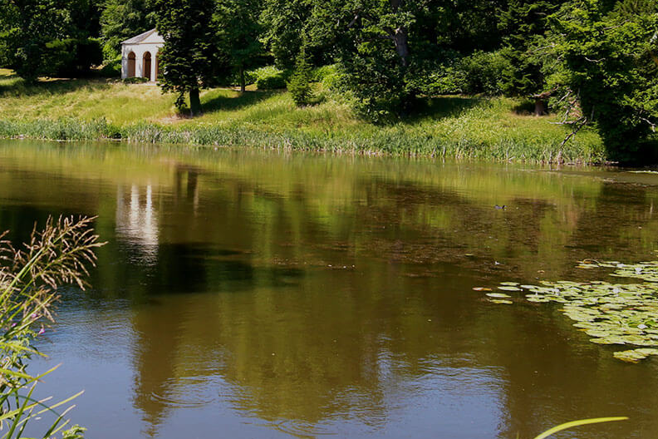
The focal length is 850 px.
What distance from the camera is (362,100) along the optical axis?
36.3m

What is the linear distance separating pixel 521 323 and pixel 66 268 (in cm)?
541

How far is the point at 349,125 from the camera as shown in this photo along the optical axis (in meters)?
36.2

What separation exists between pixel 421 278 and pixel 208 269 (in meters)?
2.45

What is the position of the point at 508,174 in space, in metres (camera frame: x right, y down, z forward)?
(5.27, -1.35, 25.22)

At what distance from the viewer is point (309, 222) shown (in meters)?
13.8

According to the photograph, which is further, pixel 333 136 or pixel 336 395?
pixel 333 136

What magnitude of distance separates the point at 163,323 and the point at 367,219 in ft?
24.3

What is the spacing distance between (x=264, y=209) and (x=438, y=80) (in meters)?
22.1

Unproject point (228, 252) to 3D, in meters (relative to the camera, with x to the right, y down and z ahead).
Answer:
(-1.30, 0.42, 10.98)

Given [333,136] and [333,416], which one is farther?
[333,136]

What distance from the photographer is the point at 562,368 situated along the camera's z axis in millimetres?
6616

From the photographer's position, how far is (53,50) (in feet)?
154

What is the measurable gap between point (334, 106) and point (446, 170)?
13.2 metres

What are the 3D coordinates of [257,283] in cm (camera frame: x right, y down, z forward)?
(-77, 68, 918)

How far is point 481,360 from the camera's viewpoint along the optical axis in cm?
677

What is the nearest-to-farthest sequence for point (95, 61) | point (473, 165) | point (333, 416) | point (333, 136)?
point (333, 416) → point (473, 165) → point (333, 136) → point (95, 61)

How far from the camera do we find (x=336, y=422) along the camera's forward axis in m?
5.38

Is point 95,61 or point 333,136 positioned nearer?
point 333,136

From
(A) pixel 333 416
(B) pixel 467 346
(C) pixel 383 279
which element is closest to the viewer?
(A) pixel 333 416

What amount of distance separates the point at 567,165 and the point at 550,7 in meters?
7.81

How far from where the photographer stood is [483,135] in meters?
32.3

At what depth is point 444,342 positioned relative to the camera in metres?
7.26
